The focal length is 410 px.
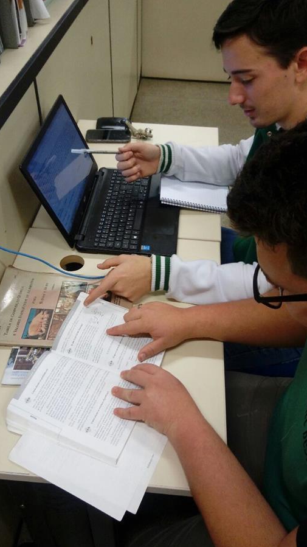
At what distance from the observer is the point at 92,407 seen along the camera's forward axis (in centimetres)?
72

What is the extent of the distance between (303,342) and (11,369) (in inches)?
23.9

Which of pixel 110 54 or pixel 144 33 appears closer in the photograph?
pixel 110 54

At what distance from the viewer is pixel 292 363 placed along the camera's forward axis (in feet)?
3.45

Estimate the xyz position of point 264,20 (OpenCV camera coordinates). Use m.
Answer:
(0.26, -0.59, 0.95)

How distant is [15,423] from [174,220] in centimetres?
63

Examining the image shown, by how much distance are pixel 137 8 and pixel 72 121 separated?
2221 millimetres

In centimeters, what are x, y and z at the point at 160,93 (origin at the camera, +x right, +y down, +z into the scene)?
(5, -143, 325)

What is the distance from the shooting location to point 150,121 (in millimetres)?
2924

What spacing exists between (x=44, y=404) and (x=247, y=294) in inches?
19.2

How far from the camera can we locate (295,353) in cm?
105

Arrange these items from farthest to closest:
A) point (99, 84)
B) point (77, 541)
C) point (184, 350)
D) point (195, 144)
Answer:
point (99, 84) > point (195, 144) > point (77, 541) > point (184, 350)

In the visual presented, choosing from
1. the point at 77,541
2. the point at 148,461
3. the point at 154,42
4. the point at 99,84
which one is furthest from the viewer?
the point at 154,42

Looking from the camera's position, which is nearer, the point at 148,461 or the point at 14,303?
the point at 148,461

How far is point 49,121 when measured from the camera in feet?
3.31

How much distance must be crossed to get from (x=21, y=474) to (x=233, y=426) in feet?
1.68

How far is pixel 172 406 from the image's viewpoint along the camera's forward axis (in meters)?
0.70

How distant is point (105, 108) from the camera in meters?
2.05

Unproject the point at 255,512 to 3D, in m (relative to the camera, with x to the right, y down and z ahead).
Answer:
(0.15, 0.35, 0.61)

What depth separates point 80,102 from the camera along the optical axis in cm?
156

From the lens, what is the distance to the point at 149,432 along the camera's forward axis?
702mm

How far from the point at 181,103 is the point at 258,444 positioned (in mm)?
2787

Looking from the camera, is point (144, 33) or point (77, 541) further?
point (144, 33)
